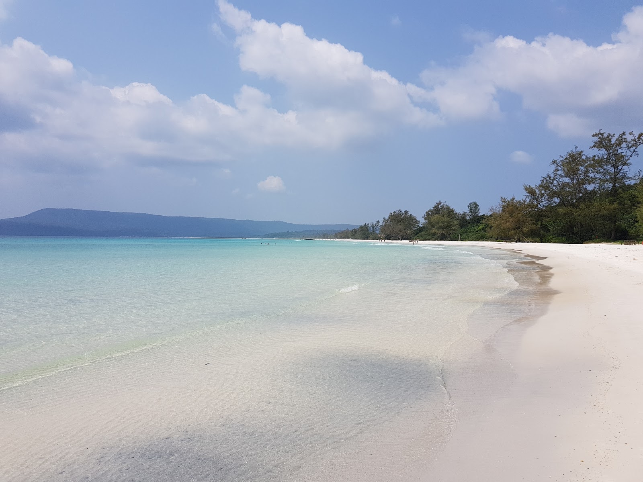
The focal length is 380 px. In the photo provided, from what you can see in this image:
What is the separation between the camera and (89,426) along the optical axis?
4.00m

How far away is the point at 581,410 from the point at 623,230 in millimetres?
64032

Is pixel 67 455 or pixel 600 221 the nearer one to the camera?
pixel 67 455

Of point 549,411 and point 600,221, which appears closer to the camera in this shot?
point 549,411

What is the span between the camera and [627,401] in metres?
3.96

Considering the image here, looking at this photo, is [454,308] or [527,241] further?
[527,241]

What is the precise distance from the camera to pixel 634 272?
50.8 ft

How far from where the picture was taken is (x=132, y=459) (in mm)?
3355

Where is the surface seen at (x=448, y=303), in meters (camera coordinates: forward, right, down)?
(11.25, 3.79, 1.88)

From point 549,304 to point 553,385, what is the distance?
690 cm

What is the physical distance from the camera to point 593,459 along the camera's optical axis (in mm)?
2934

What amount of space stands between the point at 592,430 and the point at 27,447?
5.26m

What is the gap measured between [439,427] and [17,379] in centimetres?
588

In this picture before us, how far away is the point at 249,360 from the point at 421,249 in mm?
57583

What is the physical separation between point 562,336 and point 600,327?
963mm

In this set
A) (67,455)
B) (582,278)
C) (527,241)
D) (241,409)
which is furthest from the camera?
(527,241)

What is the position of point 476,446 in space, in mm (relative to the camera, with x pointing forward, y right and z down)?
(3316, 1365, 1810)

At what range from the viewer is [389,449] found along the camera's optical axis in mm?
3406

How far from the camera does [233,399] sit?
4.71 m

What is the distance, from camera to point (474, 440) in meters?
3.44

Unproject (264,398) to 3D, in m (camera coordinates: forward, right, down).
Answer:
(4.73, -0.72, 1.98)

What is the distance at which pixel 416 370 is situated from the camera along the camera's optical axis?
5645mm

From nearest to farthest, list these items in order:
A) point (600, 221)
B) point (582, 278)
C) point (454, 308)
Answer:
1. point (454, 308)
2. point (582, 278)
3. point (600, 221)
